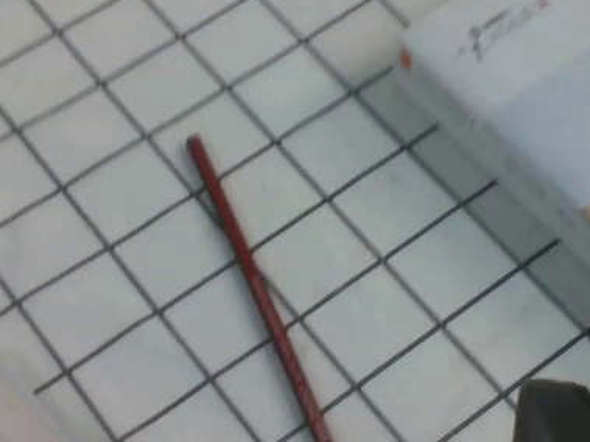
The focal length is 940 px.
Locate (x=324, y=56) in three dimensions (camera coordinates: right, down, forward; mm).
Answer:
(15, -81, 470)

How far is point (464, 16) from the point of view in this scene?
1.437 ft

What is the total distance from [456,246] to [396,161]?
0.166 feet

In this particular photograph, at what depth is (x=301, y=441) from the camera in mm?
387

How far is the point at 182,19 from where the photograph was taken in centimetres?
48.1

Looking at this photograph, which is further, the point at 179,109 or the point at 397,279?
the point at 179,109

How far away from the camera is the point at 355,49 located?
0.473 metres

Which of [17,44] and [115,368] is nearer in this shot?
[115,368]

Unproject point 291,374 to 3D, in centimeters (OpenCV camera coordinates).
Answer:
(-0.1, 6.4, 39.2)

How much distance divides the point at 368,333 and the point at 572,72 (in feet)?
0.483

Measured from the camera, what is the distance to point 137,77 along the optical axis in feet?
1.525

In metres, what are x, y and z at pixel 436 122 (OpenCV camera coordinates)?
(0.067, -0.047, 0.453)

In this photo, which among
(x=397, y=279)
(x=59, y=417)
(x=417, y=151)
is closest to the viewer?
(x=59, y=417)

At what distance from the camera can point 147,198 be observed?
43.5 centimetres

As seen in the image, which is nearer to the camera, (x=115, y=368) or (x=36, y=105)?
(x=115, y=368)

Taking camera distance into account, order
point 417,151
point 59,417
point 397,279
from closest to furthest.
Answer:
point 59,417 < point 397,279 < point 417,151

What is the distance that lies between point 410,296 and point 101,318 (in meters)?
0.136

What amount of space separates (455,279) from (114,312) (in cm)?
15.1

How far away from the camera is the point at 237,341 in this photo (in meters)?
0.405

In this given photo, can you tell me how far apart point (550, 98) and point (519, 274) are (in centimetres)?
7.8

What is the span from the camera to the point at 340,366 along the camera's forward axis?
40.1 centimetres

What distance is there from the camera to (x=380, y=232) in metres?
0.428

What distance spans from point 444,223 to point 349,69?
0.307 ft
